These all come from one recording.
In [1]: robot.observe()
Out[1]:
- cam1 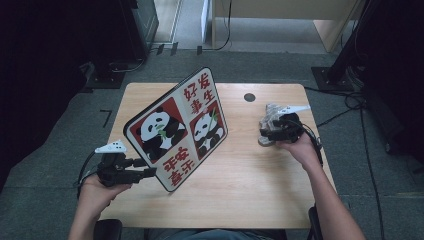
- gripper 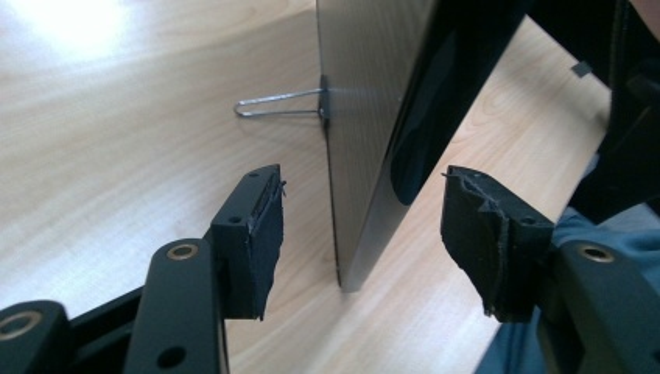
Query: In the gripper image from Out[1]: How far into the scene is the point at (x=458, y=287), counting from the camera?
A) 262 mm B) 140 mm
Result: A) 262 mm
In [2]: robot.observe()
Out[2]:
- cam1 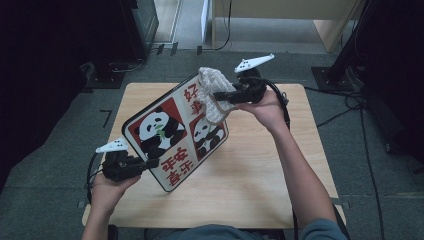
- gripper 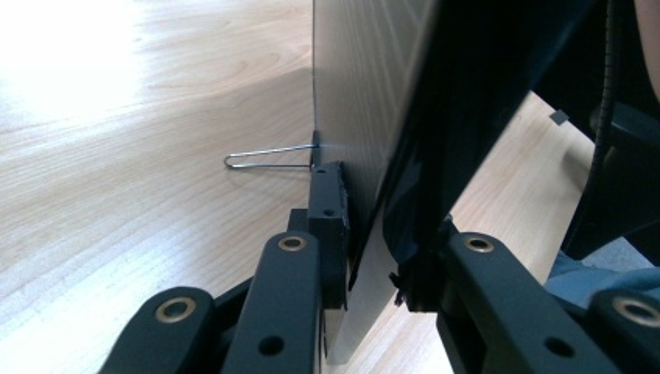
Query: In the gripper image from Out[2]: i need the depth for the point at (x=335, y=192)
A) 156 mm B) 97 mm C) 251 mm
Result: B) 97 mm
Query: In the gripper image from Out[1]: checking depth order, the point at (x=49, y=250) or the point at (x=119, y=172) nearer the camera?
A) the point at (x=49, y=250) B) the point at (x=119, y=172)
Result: A) the point at (x=49, y=250)
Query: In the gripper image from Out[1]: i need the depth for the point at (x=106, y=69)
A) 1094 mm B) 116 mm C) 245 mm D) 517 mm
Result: C) 245 mm
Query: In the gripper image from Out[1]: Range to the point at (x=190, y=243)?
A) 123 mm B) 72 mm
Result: B) 72 mm
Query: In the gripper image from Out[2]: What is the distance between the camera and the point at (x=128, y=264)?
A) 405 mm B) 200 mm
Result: B) 200 mm
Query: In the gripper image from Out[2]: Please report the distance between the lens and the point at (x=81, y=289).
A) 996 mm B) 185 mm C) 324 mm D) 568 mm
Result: B) 185 mm
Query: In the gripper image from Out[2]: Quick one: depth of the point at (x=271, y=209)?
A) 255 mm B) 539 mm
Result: A) 255 mm
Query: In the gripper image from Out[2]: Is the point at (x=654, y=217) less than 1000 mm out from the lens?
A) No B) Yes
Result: B) Yes
